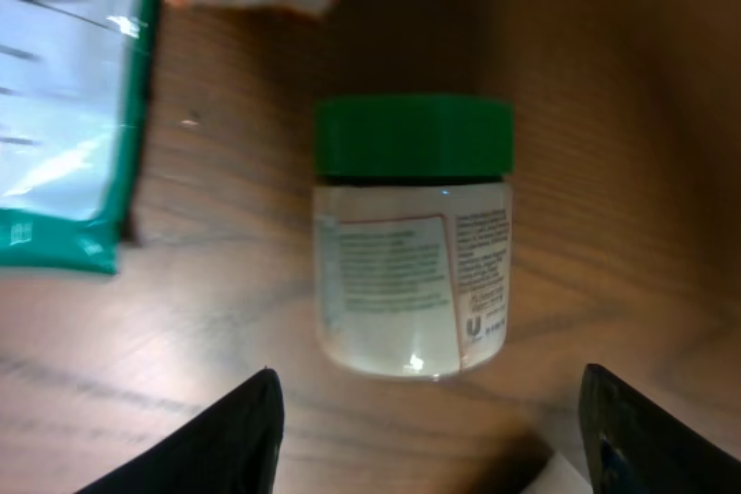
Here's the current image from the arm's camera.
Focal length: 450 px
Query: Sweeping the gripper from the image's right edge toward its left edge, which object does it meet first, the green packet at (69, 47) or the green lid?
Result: the green lid
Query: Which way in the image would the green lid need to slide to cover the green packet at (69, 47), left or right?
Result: left
